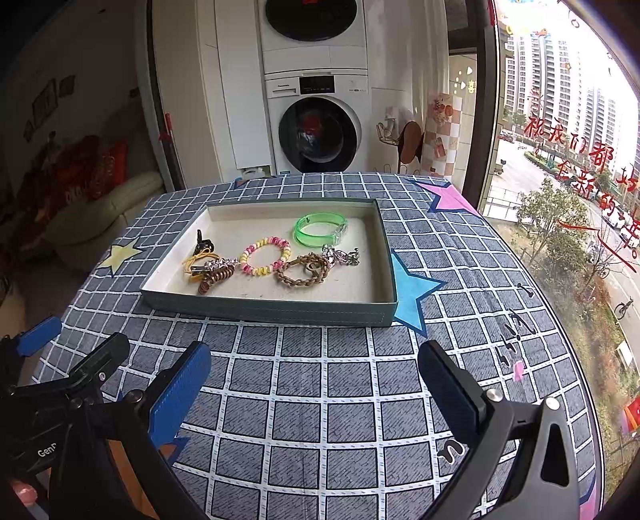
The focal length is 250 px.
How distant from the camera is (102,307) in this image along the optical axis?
0.269 metres

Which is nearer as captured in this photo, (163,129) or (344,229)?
(344,229)

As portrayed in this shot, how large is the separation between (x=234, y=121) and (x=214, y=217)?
4.030 ft

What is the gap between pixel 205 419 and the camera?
0.169 m

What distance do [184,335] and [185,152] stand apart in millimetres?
1186

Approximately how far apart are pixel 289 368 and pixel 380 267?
0.527 ft

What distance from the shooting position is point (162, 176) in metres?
1.178

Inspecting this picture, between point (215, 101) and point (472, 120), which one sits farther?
point (215, 101)

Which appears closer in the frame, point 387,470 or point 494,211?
point 387,470

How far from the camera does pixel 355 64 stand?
0.998m

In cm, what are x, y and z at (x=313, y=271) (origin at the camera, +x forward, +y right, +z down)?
(28.1, 0.0, -0.2)

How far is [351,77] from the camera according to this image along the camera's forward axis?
1.054 meters

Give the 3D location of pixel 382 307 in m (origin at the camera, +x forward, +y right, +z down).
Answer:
(0.211, 0.061, 0.030)

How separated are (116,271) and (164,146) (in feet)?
3.536

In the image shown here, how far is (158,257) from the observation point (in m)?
0.349

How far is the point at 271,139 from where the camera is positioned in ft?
4.410

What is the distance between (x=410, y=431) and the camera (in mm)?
153

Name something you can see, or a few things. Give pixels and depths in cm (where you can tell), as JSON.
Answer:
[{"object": "green bangle", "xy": [320, 228]}, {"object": "yellow hair tie", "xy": [199, 256]}, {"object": "brown braided bracelet", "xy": [304, 270]}, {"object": "shallow grey-green tray", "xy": [272, 312], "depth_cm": 23.2}, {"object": "silver clip", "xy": [341, 256], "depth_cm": 29.6}, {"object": "pink-and-yellow coil bracelet", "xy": [265, 256]}]
